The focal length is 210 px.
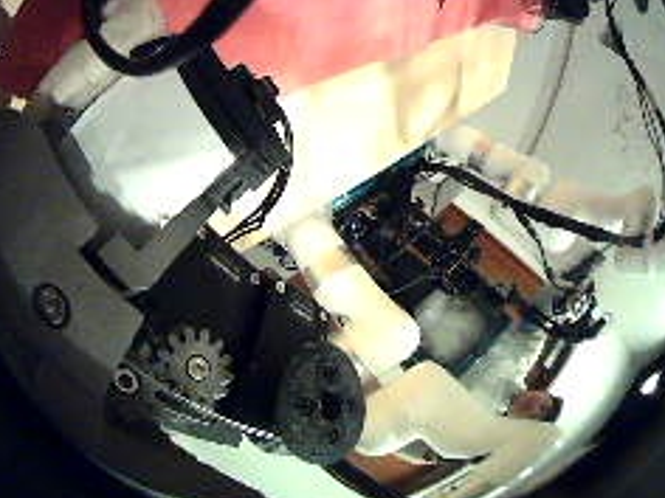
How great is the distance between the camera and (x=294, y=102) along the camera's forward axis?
20.4 centimetres

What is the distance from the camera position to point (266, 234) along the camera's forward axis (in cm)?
37.6

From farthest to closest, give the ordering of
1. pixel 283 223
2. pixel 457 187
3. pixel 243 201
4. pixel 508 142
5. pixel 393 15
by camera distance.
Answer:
pixel 457 187 → pixel 508 142 → pixel 283 223 → pixel 243 201 → pixel 393 15

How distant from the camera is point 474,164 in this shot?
0.440 metres

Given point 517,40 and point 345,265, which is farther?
point 517,40

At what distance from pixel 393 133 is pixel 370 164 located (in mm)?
72

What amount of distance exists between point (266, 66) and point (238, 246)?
0.292m

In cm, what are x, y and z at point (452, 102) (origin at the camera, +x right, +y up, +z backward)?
(28.1, 30.3, -35.8)

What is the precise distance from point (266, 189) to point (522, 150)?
143.6 centimetres

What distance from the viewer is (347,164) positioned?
340mm

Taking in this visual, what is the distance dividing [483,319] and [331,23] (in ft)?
3.044

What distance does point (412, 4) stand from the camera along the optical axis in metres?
0.121

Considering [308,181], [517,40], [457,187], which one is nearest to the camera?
[308,181]

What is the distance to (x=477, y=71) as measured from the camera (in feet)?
1.050

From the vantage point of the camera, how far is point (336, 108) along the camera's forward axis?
9.38 inches

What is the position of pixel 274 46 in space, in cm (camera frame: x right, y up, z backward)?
(-5.4, 16.7, -12.2)

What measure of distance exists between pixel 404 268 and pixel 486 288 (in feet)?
1.097

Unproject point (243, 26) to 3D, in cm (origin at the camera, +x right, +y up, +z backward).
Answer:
(-7.7, 16.6, -9.7)

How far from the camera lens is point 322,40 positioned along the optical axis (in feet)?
0.436

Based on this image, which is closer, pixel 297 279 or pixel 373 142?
pixel 373 142

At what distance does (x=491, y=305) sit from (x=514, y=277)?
0.957m

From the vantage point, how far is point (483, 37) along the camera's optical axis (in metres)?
0.240

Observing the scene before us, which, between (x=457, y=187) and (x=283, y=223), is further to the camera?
(x=457, y=187)
